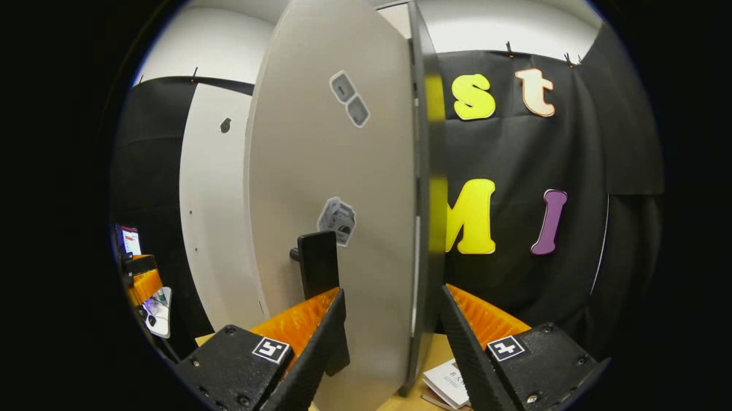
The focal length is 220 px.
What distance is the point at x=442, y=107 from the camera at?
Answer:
Approximately 15.5 in
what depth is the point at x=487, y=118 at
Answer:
Approximately 28.0 in
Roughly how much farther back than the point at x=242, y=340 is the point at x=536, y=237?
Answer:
Approximately 23.2 in
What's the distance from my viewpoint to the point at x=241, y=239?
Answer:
Approximately 21.9 in
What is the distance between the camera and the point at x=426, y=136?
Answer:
Approximately 12.3 in
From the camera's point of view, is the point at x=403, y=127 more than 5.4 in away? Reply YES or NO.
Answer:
YES
